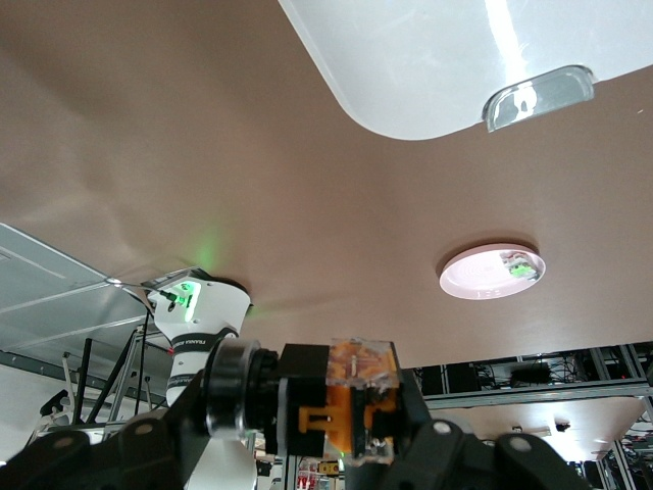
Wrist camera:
The switch at 357,392 and pixel 457,467 are 1.4 in apart.
Judging by eye, pixel 250,157 is 19.9 in from the camera.
In the depth comparison of pixel 457,467 and the switch at 357,392, the closer one is pixel 457,467.
A straight line from pixel 106,200 to pixel 310,93 would be 14.2 in long.
The straight-line distance between pixel 73,249 and pixel 458,343 is 35.8 in.
From pixel 250,157 to pixel 162,257 it is 12.7 in.
The range offset of pixel 162,257 beyond pixel 310,93 is 11.5 in.
The z-distance from the camera to pixel 458,343 is 41.4 in.
